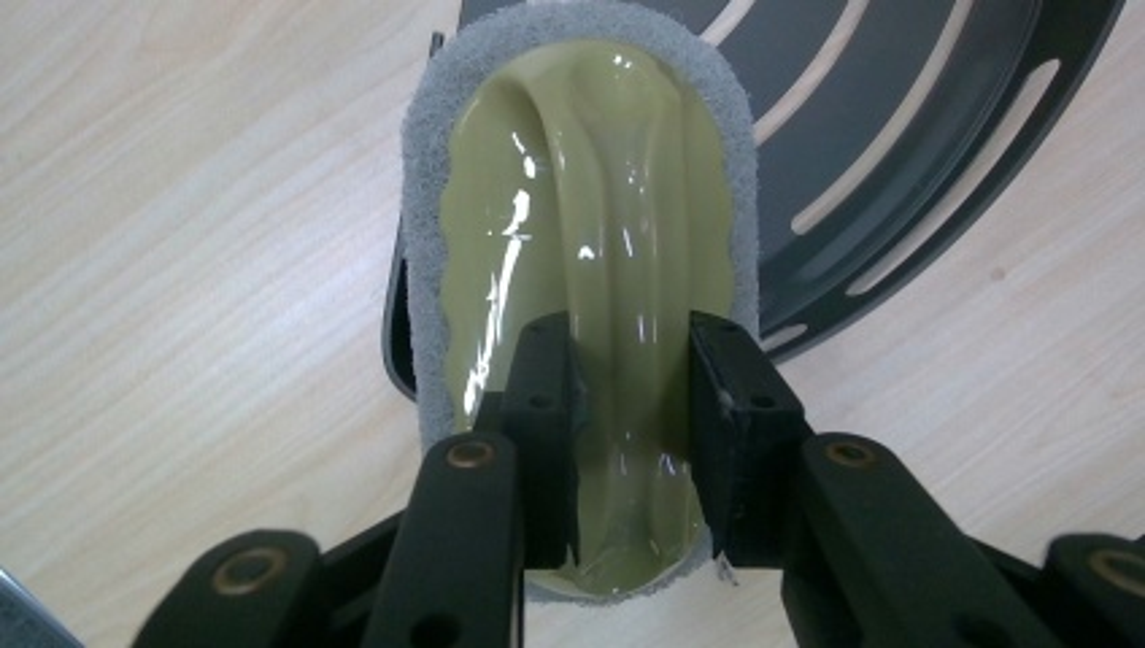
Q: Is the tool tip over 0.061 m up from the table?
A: Yep.
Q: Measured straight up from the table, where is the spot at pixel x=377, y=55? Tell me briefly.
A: It's 0.000 m up.
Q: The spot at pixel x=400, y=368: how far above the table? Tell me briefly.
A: It's 0.032 m up.
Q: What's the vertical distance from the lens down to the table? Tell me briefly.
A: It's 0.236 m up.
